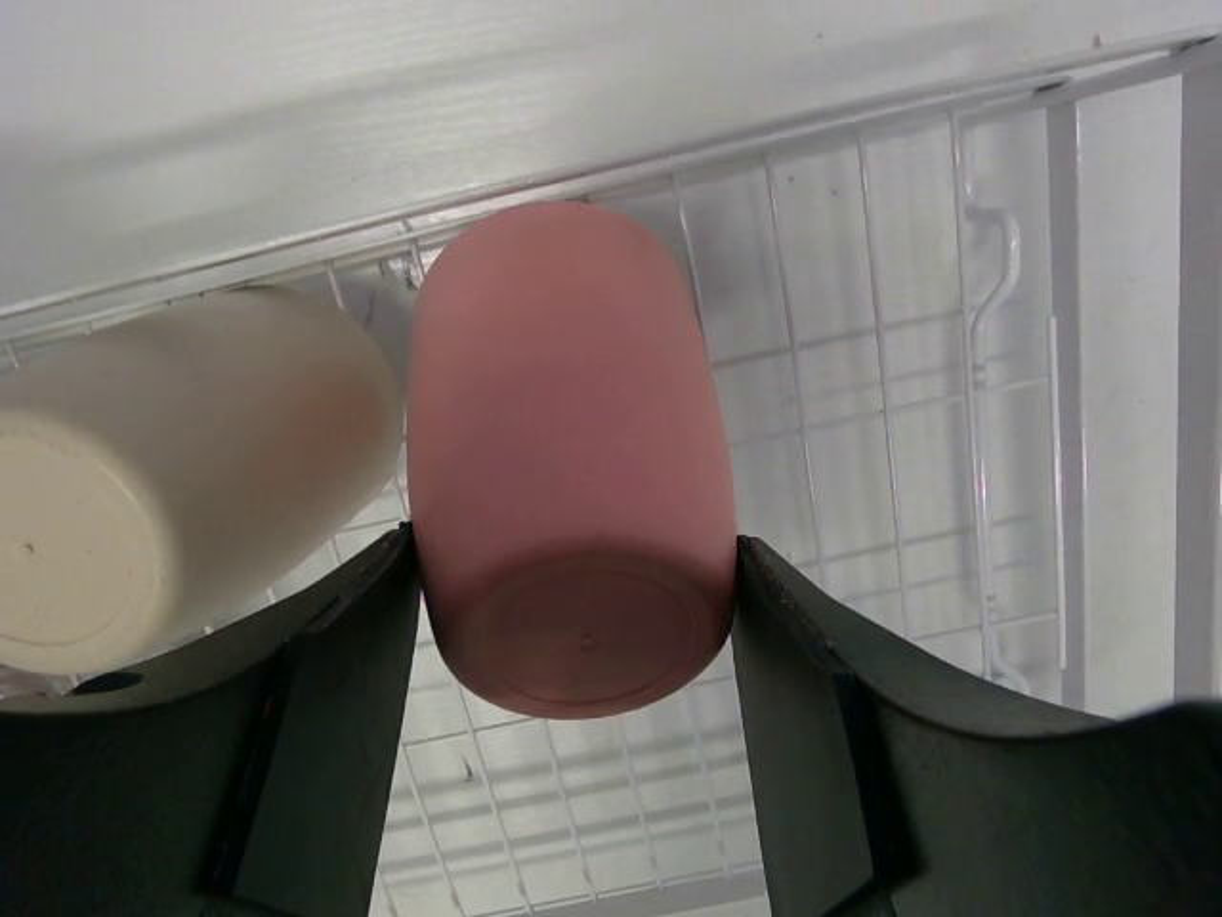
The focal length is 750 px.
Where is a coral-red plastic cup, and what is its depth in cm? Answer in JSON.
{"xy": [569, 482], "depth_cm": 12.0}
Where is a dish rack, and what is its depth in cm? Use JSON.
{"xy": [881, 249], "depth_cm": 26.4}
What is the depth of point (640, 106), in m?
0.249
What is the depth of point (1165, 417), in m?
0.283
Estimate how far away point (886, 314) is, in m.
0.271
